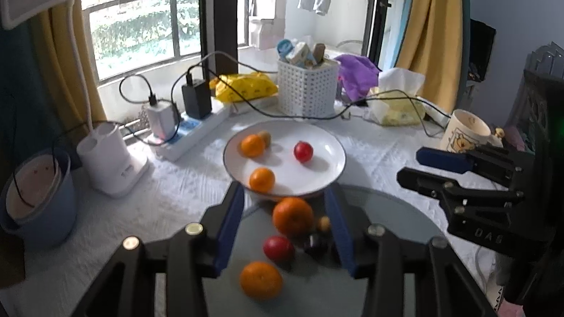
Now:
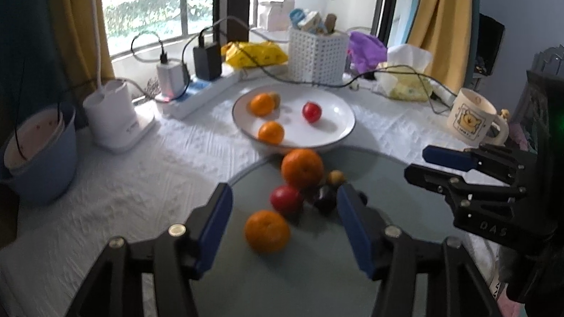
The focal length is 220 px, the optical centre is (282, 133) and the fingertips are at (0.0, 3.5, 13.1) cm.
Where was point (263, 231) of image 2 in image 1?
[257, 282]
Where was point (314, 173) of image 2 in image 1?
[304, 221]
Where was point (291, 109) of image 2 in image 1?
[282, 147]
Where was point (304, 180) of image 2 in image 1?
[294, 229]
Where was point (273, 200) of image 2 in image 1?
[266, 249]
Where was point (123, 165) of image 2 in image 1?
[121, 211]
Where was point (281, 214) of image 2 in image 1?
[274, 262]
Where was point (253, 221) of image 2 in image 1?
[247, 272]
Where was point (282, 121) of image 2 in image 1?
[273, 164]
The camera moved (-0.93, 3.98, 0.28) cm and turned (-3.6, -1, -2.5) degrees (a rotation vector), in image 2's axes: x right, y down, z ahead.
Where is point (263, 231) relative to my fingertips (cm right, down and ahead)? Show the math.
Same point in image 1: (257, 282)
Lens distortion: too large to triangulate
Depth ≈ 16.3 cm
Right of the camera ≈ -1.5 cm
Down from the camera ≈ 7.8 cm
From the fingertips = (right, down, depth) - fingertips = (-1.5, 7.8, 16.3) - (0.0, 3.5, 13.1) = (-1.5, 4.3, 3.2) cm
Between the fingers? no
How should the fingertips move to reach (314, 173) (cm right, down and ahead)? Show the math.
Same point in image 1: (304, 221)
Lens distortion: too large to triangulate
Depth ≈ 21.9 cm
Right of the camera = (x - centre x) · depth / focal length = (314 - 282) · 21.9 / 220 = 3.2 cm
Down from the camera = (y - centre y) · depth / focal length = (173 - 133) · 21.9 / 220 = 4.0 cm
From the fingertips = (right, down, depth) - fingertips = (3.2, 4.0, 21.9) - (0.0, 3.5, 13.1) = (3.2, 0.5, 8.8) cm
Between the fingers? no
